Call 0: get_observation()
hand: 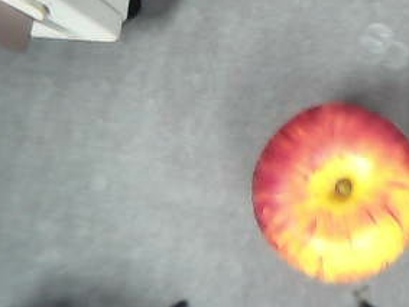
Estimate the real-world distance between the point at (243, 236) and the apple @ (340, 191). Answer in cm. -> 8.5cm
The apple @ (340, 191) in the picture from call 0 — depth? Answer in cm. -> 25.5cm
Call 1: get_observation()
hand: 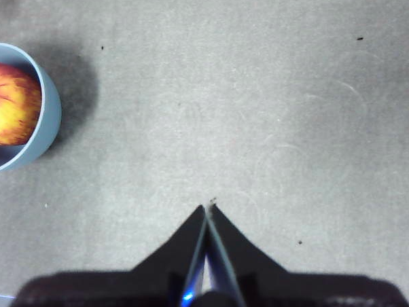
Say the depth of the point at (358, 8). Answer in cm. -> 27.3cm
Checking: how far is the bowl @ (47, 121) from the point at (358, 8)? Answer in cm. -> 29.3cm
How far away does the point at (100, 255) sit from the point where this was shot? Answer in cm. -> 29.4cm
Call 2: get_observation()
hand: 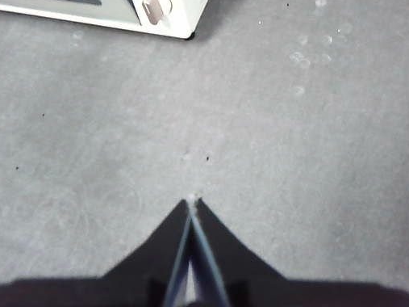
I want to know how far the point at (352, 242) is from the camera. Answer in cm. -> 32.7cm
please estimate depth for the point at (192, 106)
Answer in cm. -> 41.7cm
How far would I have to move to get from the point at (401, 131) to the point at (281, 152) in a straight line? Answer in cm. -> 11.8cm
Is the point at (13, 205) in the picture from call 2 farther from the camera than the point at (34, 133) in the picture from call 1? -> yes
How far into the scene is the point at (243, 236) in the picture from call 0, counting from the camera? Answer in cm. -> 32.8cm
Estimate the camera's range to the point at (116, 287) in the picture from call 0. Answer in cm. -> 34.9cm
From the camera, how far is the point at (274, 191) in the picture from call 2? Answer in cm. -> 35.7cm
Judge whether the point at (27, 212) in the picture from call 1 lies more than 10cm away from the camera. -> yes
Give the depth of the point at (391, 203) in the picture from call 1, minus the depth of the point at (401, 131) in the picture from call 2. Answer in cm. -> -11.6cm
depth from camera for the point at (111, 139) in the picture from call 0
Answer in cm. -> 36.5cm
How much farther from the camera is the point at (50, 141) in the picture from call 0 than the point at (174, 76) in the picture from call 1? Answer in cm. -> 7.9cm
